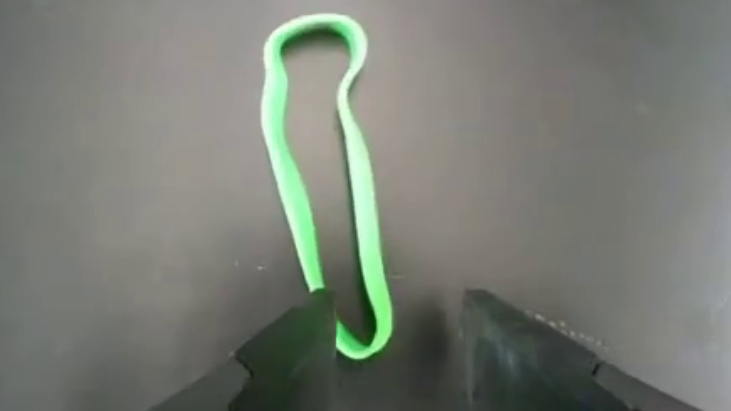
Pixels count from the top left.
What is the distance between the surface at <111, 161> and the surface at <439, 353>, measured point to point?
8.6 centimeters
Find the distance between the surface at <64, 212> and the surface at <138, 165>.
1.9 centimeters
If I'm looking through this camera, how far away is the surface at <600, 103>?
13.4 centimeters
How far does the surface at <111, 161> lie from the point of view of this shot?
12.2 centimeters
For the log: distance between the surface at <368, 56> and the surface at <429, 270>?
5.3 centimeters
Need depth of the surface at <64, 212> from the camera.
11.9 centimeters
